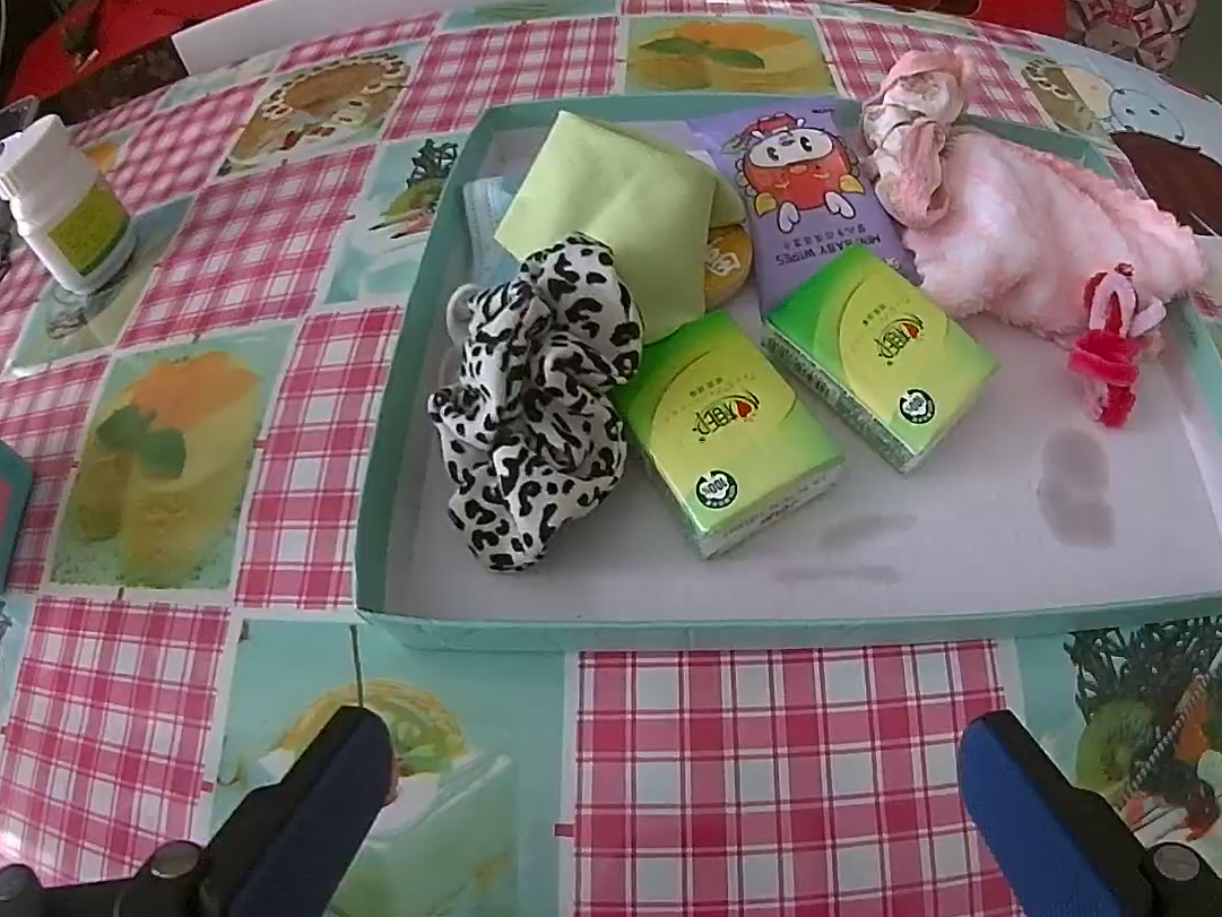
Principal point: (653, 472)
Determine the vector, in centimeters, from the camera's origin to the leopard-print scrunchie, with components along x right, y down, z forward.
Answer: -3.8, -2.3, 18.3
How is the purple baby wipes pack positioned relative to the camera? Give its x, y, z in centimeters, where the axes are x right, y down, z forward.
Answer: 4.4, -13.8, 23.8
